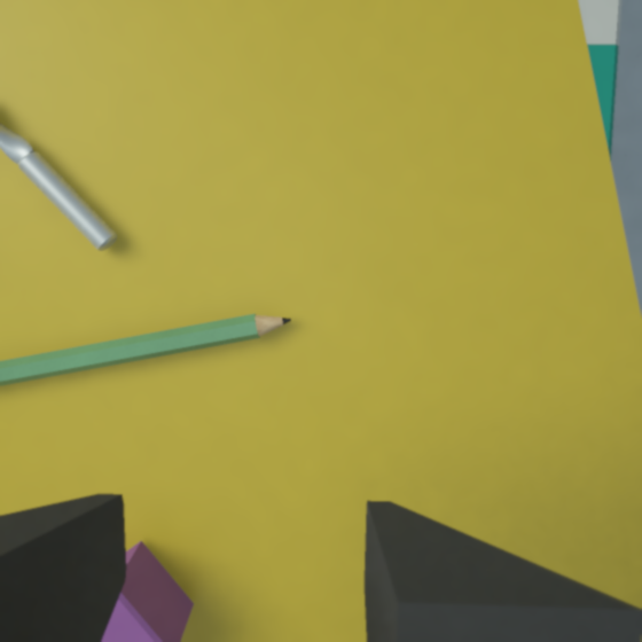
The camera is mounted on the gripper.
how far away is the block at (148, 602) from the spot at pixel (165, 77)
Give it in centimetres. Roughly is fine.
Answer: 17 centimetres
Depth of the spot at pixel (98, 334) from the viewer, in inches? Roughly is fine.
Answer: 8 inches
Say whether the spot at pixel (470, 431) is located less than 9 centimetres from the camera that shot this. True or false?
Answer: false
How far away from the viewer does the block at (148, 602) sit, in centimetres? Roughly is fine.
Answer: 19 centimetres
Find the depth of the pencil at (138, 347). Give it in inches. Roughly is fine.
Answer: 8 inches
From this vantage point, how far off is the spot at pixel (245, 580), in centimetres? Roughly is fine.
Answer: 22 centimetres
